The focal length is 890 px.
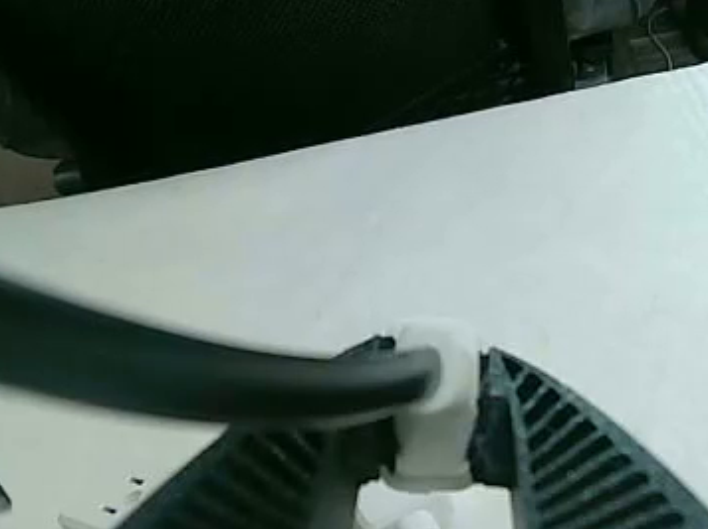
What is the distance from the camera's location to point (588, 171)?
38.1cm

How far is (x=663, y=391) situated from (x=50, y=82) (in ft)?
1.684

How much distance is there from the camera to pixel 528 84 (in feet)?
2.153

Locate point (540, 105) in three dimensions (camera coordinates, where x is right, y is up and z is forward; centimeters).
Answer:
(9.2, 7.9, 43.6)

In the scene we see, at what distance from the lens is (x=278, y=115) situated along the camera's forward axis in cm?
66.6

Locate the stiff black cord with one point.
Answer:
[121,353]

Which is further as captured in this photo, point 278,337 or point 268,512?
point 278,337

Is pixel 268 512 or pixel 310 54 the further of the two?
pixel 310 54

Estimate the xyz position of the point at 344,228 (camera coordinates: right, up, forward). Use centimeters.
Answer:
(-0.4, 1.6, 40.0)

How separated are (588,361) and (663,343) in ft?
0.086

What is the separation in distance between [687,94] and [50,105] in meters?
0.464

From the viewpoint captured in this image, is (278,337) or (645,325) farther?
(278,337)

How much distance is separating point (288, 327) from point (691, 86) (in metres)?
0.222

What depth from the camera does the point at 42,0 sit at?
58.7cm

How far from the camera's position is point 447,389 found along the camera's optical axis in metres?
0.118

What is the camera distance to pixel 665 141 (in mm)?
381

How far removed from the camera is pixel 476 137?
42.8cm

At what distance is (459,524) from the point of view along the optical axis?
0.862 ft
